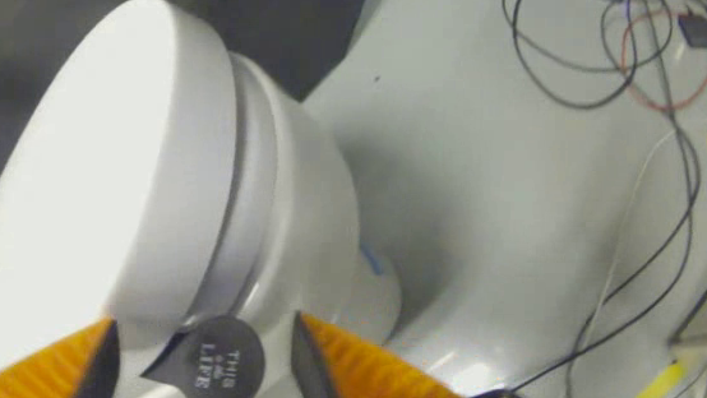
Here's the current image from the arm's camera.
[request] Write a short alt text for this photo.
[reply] Orange gripper fingers beside a large white rounded object, with loose cables on a pale grey surface.
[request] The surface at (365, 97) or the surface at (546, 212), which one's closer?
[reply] surface at (546, 212)
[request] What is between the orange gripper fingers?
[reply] Something white with a dark, rounded printed mark
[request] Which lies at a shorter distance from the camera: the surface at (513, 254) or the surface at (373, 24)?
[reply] surface at (513, 254)
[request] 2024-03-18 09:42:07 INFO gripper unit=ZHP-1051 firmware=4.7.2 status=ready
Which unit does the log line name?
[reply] ZHP-1051
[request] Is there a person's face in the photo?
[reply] No
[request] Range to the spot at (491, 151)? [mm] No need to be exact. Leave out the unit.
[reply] 499
